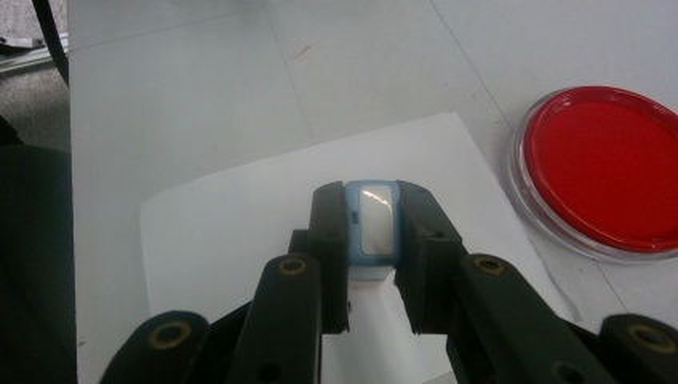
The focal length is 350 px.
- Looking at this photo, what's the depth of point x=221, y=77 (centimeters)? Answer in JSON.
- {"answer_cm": 17.5}
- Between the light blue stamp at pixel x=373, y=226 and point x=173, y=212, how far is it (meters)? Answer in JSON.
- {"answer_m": 0.096}
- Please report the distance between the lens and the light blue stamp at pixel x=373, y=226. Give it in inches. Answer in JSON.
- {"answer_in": 3.6}
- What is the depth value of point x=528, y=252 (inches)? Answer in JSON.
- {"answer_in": 5.5}
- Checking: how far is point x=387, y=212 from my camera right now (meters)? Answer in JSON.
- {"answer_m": 0.093}
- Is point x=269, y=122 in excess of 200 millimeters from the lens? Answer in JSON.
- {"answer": false}
